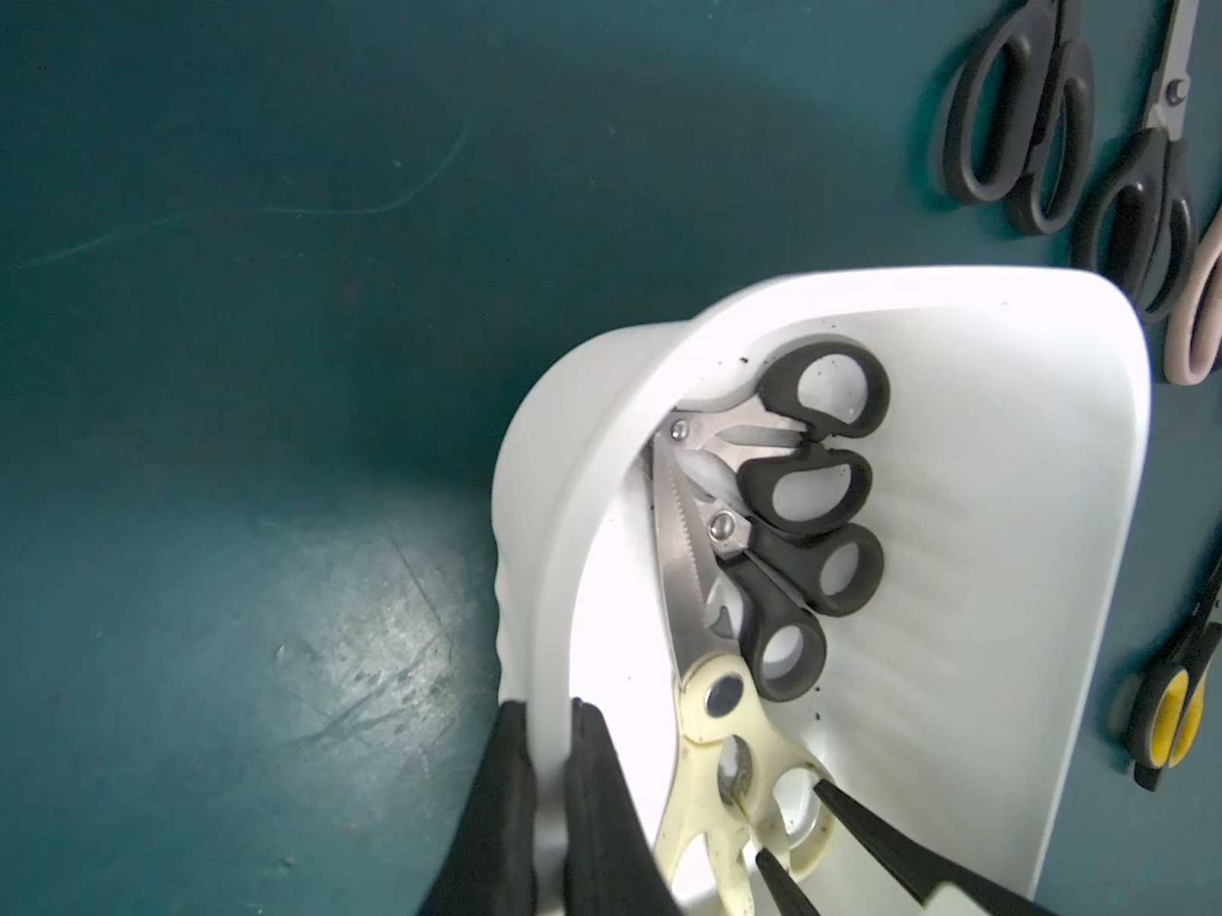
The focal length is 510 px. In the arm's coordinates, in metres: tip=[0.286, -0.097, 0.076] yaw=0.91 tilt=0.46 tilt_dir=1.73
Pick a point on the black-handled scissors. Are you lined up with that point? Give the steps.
Black-handled scissors: at (1046, 90)
Spot straight below the gripper: (485, 590)
Offset right in the image ≈ 0.211 m
Offset up in the image ≈ 0.159 m
Image right, in the arm's axes = (cos(yaw), sin(yaw)) = (cos(0.91), sin(0.91)) = (0.614, 0.790)
Image up, in the arm's axes = (-sin(yaw), cos(yaw)) = (-0.790, 0.614)
Move = offset right × image right + offset up × image up = 0.211 × (0.614, 0.790) + 0.159 × (-0.790, 0.614) = (0.004, 0.264) m
New position = tip + move = (0.286, -0.097) + (0.004, 0.264) = (0.290, 0.167) m
Length of the move = √(0.004² + 0.264²) = 0.264 m
Lined up (within 0.02 m)? 0.264 ≥ 0.02, so no
